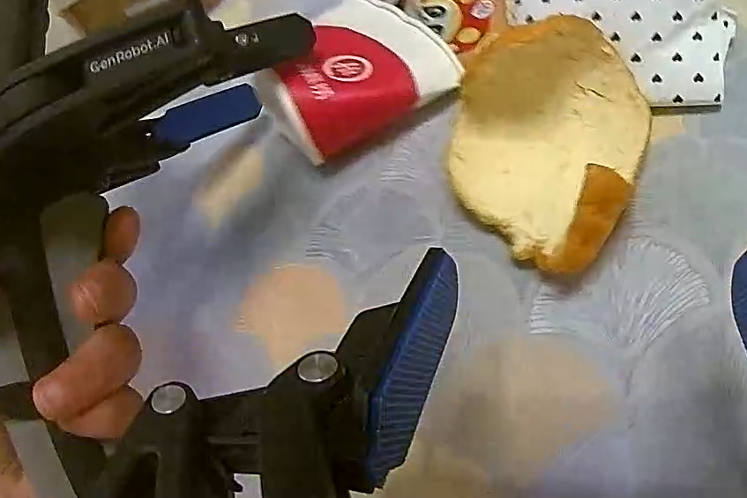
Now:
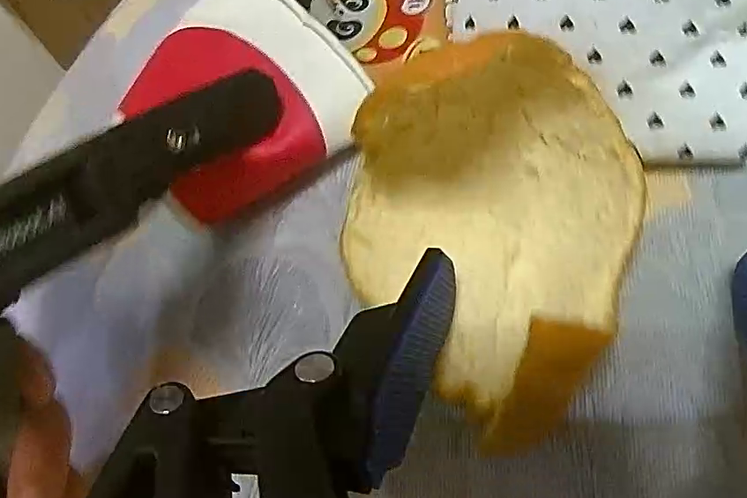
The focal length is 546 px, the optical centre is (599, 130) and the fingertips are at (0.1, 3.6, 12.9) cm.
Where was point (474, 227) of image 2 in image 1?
[536, 150]
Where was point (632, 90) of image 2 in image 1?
[641, 58]
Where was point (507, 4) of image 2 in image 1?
[555, 5]
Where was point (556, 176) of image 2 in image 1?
[592, 114]
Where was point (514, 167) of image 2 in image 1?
[564, 109]
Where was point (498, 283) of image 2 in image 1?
[554, 183]
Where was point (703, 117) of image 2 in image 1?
[689, 76]
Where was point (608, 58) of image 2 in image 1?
[624, 38]
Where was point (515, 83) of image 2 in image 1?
[565, 50]
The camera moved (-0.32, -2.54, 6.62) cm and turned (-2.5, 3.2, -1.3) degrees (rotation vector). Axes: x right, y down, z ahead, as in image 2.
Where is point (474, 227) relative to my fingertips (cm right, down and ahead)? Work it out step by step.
Same point in image 1: (536, 150)
Lens distortion: small
Without the rotation = (536, 150) rotated by (2.5, -3.2, 1.3) degrees = (505, 124)
Shift in y = 124 - 227 = -103 px
Pixels from centre = 124 - 130 = -6 px
Depth = (focal length * move down - pixels from centre * move ahead) / shift = (546 * (-2.54) - (-6) * 6.62) / (-103) = (-1386.84 - (-39.72)) / (-103) = -1347.12 / (-103) = 13.1 cm
Right of the camera = (x - centre x) * depth / focal length = (474 - 599) * 13.1 / 546 = -3.0 cm
Down from the camera = (y - centre y) * depth / focal length = (227 - 130) * 13.1 / 546 = 2.3 cm
Offset = (right, down, depth) - fingertips = (-3.0, 2.3, 13.1) - (0.1, 3.6, 12.9) = (-3.1, -1.3, 0.2) cm
If I closed now, would that point be between the fingertips? maybe
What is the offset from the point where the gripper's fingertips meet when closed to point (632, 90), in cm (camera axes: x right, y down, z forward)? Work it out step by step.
Same point in image 1: (641, 58)
Lens distortion: small
Without the rotation = (641, 58) rotated by (2.5, -3.2, 1.3) degrees = (612, 34)
Shift in y = 34 - 90 = -56 px
Pixels from centre = 34 - 130 = -96 px
Depth = (focal length * move down - pixels from centre * move ahead) / shift = (546 * (-2.54) - (-96) * 6.62) / (-56) = (-1386.84 - (-635.52)) / (-56) = -751.32 / (-56) = 13.4 cm
Right of the camera = (x - centre x) * depth / focal length = (632 - 599) * 13.4 / 546 = 0.8 cm
Down from the camera = (y - centre y) * depth / focal length = (90 - 130) * 13.4 / 546 = -1.0 cm
Offset = (right, down, depth) - fingertips = (0.8, -1.0, 13.4) - (0.1, 3.6, 12.9) = (0.7, -4.6, 0.5) cm
If I closed now, would that point be between the fingertips? no
